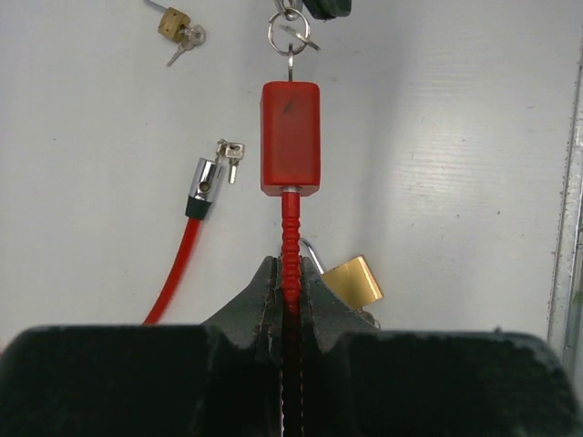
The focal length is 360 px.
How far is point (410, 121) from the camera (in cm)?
30.2
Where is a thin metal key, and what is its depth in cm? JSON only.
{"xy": [195, 35], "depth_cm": 37.6}
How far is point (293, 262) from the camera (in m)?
0.108
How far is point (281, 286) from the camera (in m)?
0.106
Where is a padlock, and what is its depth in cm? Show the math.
Location: (175, 20)
Opposite edges: (161, 18), (183, 29)
Apparent size = sqrt((183 - 161)**2 + (29 - 18)**2) = 25 px
Physical size ~ 2.7 cm
Distance from the camera = focal length * physical size / apparent size = 360 * 2.7 / 25 = 38.9 cm
